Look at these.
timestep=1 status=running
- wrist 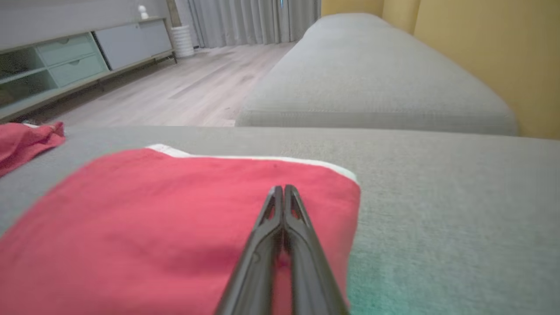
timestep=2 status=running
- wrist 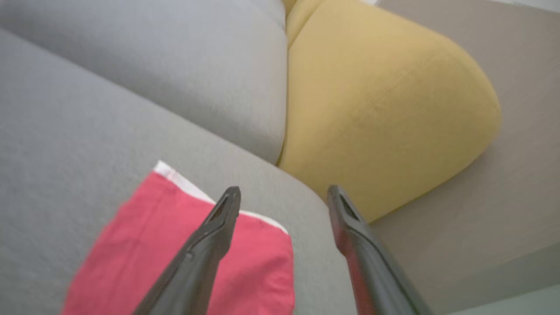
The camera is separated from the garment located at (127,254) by 0.6 ft.
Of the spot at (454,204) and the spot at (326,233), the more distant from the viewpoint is the spot at (454,204).
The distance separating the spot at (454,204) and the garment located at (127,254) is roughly 1.9 ft.
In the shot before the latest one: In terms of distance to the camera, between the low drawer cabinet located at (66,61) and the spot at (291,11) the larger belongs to the spot at (291,11).
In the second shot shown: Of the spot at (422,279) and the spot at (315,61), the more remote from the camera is the spot at (315,61).
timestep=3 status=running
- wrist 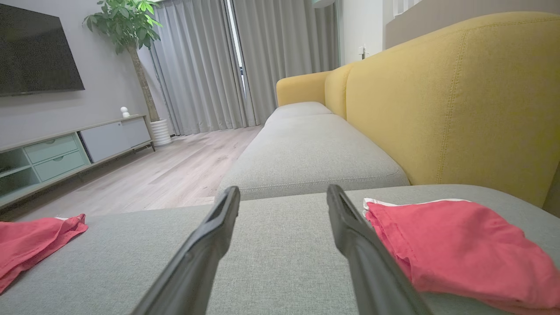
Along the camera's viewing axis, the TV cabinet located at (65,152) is 5.8 ft out.
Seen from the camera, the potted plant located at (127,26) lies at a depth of 8.3 ft.
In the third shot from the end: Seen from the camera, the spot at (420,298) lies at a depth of 0.4 ft.
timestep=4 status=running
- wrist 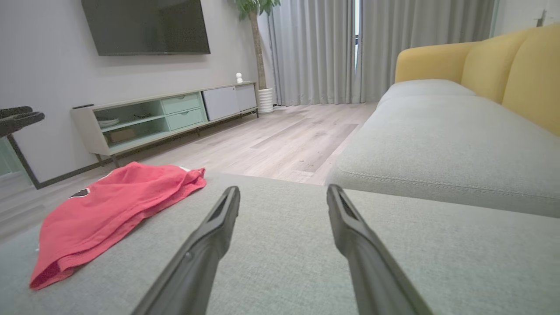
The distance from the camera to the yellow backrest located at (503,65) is 3.4 ft.
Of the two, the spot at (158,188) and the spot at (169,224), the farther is the spot at (158,188).
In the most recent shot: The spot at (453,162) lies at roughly 1.4 ft from the camera.
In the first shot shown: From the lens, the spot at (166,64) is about 8.6 ft away.
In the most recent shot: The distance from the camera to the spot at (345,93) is 10.9 ft.
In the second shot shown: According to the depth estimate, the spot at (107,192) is 0.6 ft from the camera.
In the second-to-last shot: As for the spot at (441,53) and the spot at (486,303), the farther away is the spot at (441,53).
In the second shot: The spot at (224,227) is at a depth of 0.3 ft.
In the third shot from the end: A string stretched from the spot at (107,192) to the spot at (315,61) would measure 2.1 ft.
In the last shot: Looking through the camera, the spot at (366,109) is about 9.0 ft away.
